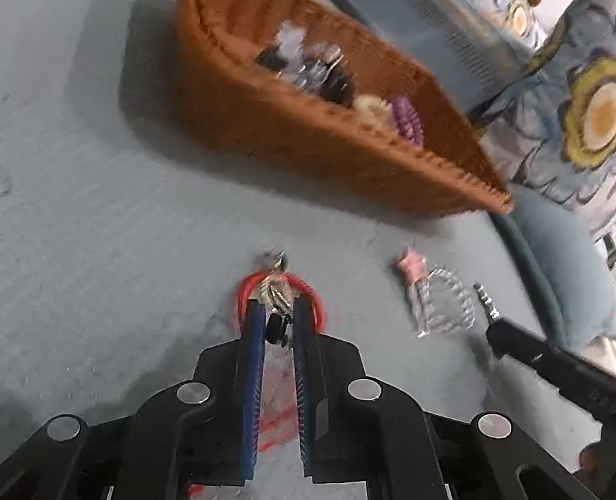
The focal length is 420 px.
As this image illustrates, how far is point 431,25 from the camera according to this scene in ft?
2.15

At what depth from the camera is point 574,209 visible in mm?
599

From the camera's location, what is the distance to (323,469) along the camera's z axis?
0.07 metres

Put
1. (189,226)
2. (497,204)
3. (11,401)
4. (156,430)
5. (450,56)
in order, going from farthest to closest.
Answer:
(450,56) → (497,204) → (189,226) → (11,401) → (156,430)

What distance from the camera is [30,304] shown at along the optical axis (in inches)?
4.56

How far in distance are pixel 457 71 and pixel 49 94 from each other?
609mm

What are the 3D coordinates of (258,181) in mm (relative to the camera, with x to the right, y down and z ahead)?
(-27, -38, 227)

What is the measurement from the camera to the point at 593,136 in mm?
487

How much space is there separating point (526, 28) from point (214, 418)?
163.3 centimetres

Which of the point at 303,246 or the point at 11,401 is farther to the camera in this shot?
the point at 303,246

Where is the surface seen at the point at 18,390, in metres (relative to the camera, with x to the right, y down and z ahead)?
(-0.086, 0.045, 0.099)

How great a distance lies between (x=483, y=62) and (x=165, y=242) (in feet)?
2.00

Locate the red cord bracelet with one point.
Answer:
(318, 307)

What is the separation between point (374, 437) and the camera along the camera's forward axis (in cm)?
7.0

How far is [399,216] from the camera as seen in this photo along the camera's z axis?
31.0 cm

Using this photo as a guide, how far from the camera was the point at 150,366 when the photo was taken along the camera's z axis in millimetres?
133

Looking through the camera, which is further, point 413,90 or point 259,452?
point 413,90

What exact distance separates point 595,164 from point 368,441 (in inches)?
25.77
